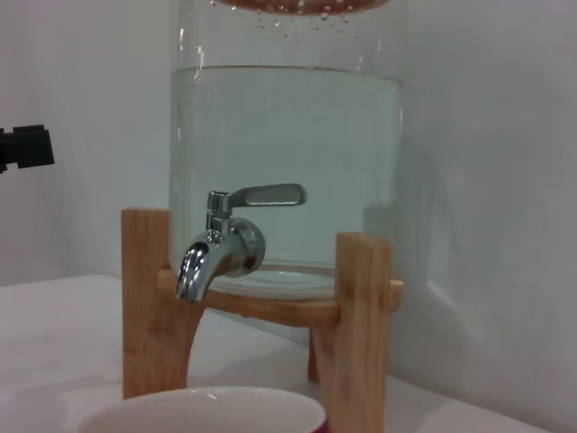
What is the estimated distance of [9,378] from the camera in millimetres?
435

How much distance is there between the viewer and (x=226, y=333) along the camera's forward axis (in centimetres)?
56.8

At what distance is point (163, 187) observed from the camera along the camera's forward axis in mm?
674

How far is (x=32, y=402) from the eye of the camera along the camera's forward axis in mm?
397

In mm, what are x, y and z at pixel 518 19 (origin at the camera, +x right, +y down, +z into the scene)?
(157, -140, 387)

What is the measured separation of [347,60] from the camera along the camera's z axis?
0.31 meters

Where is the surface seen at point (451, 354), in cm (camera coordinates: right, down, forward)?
(12.6, 10.9, 44.2)

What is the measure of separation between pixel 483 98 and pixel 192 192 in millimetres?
229

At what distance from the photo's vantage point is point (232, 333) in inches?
22.42

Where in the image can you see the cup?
(203, 416)

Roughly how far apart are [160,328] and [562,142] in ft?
1.00

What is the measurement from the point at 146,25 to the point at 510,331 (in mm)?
533

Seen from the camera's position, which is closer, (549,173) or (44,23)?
(549,173)

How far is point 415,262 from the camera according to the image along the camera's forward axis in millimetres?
456

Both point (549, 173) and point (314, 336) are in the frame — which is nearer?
point (314, 336)

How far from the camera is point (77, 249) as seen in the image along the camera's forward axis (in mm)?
837

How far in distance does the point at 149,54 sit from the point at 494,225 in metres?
0.47

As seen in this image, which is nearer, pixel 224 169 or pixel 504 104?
pixel 224 169
